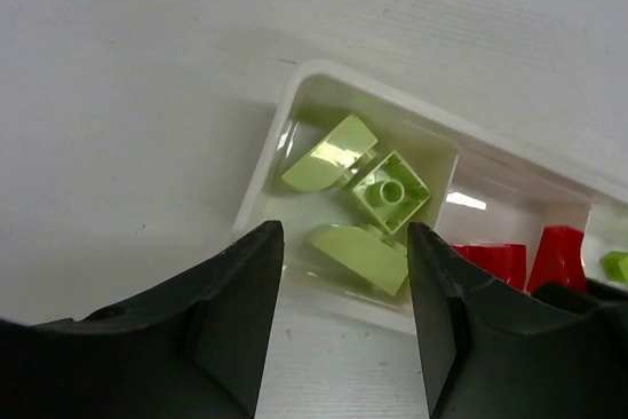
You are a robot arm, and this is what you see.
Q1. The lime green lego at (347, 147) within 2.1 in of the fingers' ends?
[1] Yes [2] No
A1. 2

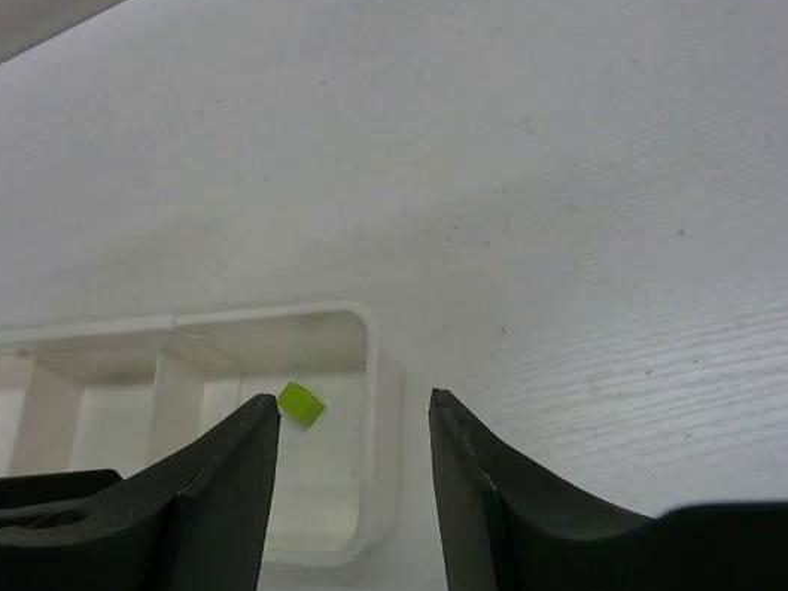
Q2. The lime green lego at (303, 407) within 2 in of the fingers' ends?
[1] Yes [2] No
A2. 2

